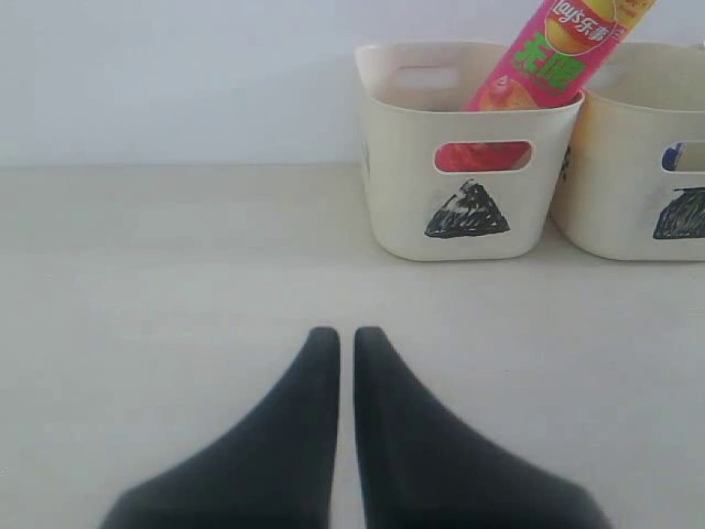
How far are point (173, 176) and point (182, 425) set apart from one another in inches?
14.81

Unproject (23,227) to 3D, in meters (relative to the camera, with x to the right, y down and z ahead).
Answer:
(-0.321, -0.012, 0.538)

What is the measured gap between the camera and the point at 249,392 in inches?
14.14

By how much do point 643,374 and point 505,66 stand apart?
257 millimetres

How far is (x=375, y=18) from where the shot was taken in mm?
597

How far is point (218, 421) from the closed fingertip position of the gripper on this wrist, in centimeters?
24.8

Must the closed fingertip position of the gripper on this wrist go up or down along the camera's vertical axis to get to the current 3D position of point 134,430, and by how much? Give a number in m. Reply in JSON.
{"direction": "down", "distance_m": 0.084}

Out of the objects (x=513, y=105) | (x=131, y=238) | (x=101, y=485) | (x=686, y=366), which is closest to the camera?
(x=101, y=485)

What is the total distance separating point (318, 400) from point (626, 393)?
34.5cm

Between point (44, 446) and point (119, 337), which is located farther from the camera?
point (119, 337)

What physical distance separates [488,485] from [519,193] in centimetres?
41.7

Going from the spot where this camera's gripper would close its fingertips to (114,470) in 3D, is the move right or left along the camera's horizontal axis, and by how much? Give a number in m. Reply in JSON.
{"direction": "left", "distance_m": 0.136}

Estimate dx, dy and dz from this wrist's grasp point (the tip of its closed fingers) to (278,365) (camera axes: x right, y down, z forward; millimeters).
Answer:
(-52, 56, 260)

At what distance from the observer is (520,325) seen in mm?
418

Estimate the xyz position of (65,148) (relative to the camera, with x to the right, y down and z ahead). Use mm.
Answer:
(-339, -109, 652)

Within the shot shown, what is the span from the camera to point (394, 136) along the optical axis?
1.396 feet

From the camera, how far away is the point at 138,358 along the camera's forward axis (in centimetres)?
38.5

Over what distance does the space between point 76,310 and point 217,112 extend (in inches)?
11.79

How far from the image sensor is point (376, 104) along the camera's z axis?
0.43 meters

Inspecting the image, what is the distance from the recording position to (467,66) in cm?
62.5

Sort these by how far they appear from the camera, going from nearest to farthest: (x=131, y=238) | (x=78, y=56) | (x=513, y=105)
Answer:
(x=513, y=105)
(x=131, y=238)
(x=78, y=56)

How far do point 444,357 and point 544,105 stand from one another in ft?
0.72

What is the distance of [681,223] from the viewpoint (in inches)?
18.30

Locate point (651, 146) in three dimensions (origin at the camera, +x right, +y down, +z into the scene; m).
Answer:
(0.233, -0.073, 0.424)

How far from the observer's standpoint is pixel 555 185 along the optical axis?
48.0cm

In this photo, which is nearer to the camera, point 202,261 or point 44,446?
point 44,446

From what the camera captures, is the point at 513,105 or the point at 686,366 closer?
the point at 686,366
